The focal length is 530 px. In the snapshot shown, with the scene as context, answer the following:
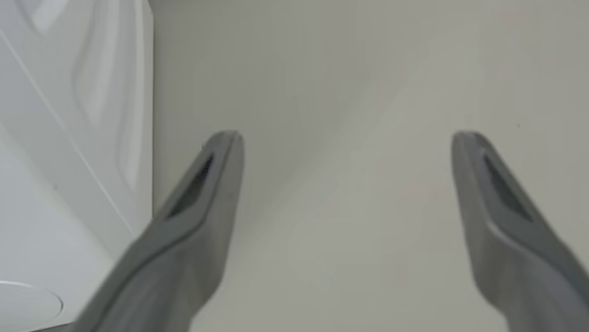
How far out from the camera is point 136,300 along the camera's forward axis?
0.257 ft

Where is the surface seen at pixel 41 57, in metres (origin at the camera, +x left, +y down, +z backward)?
(0.179, -0.078, -0.386)

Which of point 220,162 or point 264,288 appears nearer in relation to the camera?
point 220,162

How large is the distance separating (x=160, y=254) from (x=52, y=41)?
383 mm

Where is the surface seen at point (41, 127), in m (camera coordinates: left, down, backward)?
(0.168, -0.027, -0.367)

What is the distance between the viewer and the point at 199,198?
96 mm

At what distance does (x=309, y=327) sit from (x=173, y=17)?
0.542 meters

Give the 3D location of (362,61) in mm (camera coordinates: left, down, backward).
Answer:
(-93, -146, -730)

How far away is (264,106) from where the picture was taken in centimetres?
70.4

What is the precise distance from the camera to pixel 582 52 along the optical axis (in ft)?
2.276

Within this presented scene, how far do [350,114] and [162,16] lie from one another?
0.371 meters

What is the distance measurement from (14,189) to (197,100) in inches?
15.08

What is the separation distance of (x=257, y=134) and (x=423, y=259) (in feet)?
0.844

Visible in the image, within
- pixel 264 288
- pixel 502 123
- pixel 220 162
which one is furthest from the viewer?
pixel 502 123

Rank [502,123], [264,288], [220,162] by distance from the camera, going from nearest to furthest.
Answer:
1. [220,162]
2. [264,288]
3. [502,123]

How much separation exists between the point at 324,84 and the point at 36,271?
411 mm

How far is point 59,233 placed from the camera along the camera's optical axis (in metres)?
0.407

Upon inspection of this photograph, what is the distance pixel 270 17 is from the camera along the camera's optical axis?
814 mm

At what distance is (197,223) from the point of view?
9.0 cm

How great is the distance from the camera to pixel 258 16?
81.7cm

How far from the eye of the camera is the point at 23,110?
1.133 feet

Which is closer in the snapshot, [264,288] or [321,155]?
[264,288]
